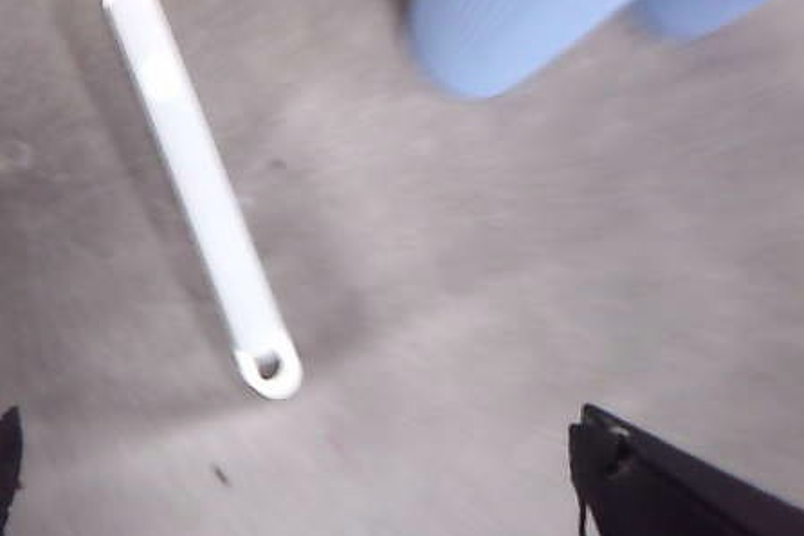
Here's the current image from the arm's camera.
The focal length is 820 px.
Do I correct left or right to get aligned with the handle at (260, 341)? Left.
How far in front of the tool tip does the handle at (260, 341) sit along the approach axis, ignoring sideways offset? Measure in m. 0.151 metres.
